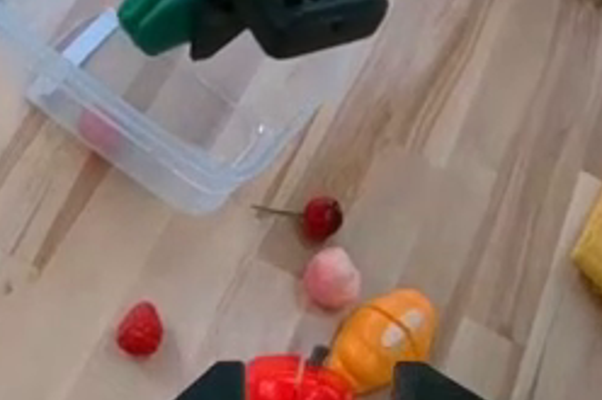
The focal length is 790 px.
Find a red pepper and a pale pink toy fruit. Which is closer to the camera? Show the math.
Red pepper: at (294, 391), depth ≈ 37.2 cm
Pale pink toy fruit: at (333, 280), depth ≈ 42.8 cm
Depths: 37.2 < 42.8
Closer: red pepper
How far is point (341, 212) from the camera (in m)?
0.452
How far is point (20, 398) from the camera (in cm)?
38.2
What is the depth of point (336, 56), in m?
0.512
